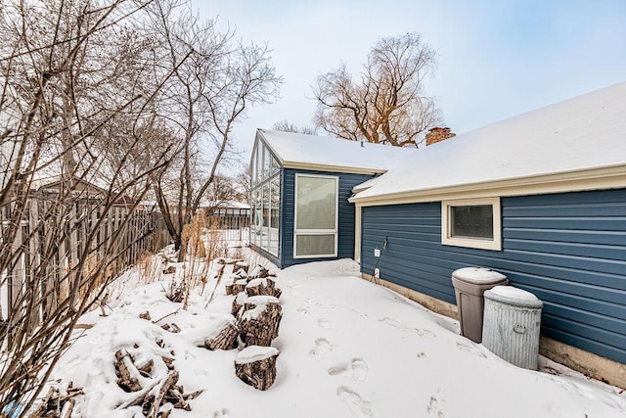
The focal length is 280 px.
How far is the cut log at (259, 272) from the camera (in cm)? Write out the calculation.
Endpoints: (247, 275), (269, 271)
Actual size ≈ 32.6 cm
Size in pixels = √((269 − 247)² + (275 − 271)²) = 22 px
Depth = focal length × actual size ÷ size in pixels = 280 × 32.6 ÷ 22 = 414.9 cm
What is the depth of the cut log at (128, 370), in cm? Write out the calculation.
Endpoints: (122, 349), (131, 392)
Actual size ≈ 30.5 cm
Size in pixels = √((131 − 122)² + (392 − 349)²) = 44 px
Depth = focal length × actual size ÷ size in pixels = 280 × 30.5 ÷ 44 = 194.1 cm
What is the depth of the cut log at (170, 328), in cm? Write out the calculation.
Endpoints: (161, 327), (179, 328)
Actual size ≈ 18.2 cm
Size in pixels = √((179 − 161)² + (328 − 327)²) = 18 px
Depth = focal length × actual size ÷ size in pixels = 280 × 18.2 ÷ 18 = 283.1 cm
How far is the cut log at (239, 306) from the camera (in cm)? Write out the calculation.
Endpoints: (244, 291), (232, 315)
Actual size ≈ 30.3 cm
Size in pixels = √((244 − 232)² + (315 − 291)²) = 27 px
Depth = focal length × actual size ÷ size in pixels = 280 × 30.3 ÷ 27 = 314.2 cm
